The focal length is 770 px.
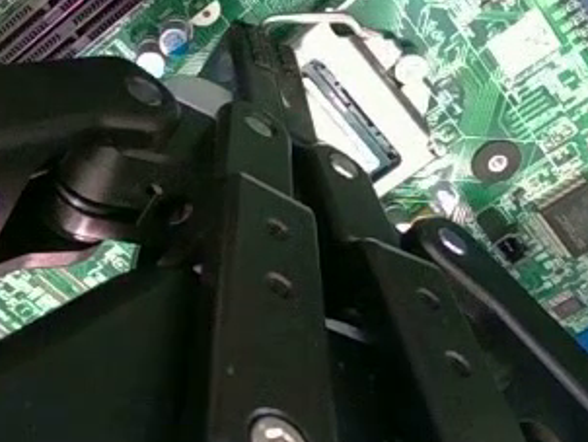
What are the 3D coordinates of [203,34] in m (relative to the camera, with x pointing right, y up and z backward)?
(-0.019, 0.040, -0.161)

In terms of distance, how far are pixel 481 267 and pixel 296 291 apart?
0.047 m

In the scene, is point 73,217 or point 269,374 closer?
point 269,374

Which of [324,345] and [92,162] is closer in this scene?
[324,345]

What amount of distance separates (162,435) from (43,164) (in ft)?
0.145

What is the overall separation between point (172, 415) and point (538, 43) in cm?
13.5

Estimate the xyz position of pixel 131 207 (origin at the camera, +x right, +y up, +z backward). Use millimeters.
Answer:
(-24, 2, -112)

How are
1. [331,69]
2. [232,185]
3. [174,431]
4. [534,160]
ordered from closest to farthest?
[174,431] → [232,185] → [331,69] → [534,160]

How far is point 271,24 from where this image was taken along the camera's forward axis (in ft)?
0.528

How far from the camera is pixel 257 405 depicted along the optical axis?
7.0 cm

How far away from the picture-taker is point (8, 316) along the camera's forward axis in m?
0.197

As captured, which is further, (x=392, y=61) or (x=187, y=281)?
(x=392, y=61)

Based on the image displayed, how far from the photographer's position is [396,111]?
176mm

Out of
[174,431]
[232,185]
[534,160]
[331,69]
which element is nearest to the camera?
[174,431]

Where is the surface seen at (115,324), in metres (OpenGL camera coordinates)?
(-0.018, -0.010, -0.078)

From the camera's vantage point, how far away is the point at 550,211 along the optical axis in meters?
0.204

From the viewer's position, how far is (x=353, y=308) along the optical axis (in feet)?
0.333

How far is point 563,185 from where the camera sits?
0.200 meters

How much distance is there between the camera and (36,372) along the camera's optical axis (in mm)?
68

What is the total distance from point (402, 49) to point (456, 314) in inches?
3.32

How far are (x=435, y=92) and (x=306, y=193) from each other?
0.070 meters

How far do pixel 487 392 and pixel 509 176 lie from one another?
0.114 metres

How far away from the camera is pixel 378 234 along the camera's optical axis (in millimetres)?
117
